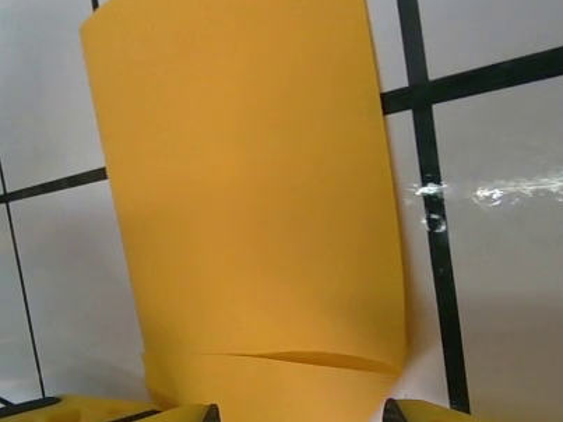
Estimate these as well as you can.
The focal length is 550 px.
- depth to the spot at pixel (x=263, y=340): 5.1 inches
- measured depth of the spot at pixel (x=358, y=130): 4.0 inches
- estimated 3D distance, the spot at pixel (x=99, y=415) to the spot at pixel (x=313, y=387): 2.9 inches
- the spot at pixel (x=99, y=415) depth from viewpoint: 6.2 inches
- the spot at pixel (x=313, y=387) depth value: 4.7 inches
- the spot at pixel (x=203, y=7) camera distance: 5.0 inches
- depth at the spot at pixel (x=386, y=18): 3.8 inches
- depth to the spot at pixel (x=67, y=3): 6.8 inches
